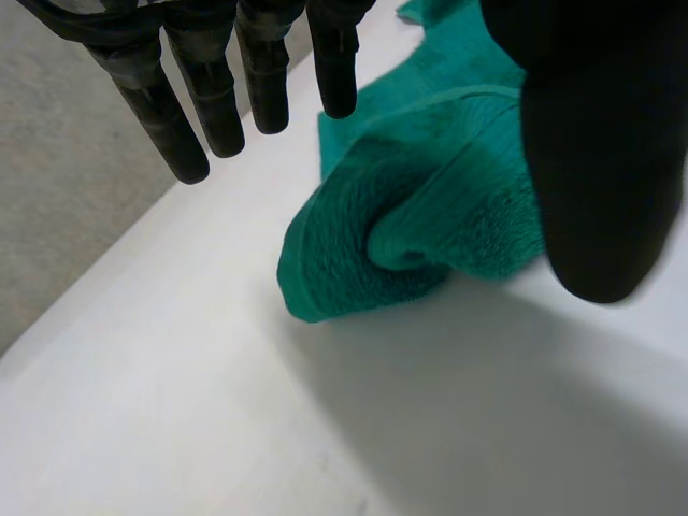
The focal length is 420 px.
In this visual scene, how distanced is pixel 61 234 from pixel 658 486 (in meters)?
0.699

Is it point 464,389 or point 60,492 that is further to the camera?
point 60,492

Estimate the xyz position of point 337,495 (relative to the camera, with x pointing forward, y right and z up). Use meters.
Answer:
(0.179, -0.003, -0.100)

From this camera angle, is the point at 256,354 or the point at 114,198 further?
the point at 114,198

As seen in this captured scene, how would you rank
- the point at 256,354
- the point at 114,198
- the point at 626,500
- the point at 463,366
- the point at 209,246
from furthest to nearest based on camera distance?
the point at 114,198
the point at 209,246
the point at 256,354
the point at 463,366
the point at 626,500

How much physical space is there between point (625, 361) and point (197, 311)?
0.932 feet

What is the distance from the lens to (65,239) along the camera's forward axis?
606 mm

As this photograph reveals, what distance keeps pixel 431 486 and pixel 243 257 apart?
0.253 meters

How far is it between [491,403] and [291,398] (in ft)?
0.340

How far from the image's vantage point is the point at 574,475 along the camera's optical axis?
0.478 ft

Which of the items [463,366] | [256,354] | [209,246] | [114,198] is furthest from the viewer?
[114,198]

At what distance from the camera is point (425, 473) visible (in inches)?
6.63

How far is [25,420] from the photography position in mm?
390

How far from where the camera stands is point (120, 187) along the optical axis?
62.1cm

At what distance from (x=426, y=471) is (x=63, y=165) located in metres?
0.619

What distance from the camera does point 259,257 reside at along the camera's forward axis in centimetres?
35.3

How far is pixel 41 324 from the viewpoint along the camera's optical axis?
585mm

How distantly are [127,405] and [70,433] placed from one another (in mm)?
61

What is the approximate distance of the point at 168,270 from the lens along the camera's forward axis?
42.9 cm

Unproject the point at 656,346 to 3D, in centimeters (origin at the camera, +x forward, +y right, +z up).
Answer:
(16.1, 12.0, -3.3)

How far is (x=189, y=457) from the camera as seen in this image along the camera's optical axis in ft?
0.776

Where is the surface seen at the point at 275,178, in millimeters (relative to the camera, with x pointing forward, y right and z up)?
(437, -72, 86)

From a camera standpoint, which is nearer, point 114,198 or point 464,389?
point 464,389
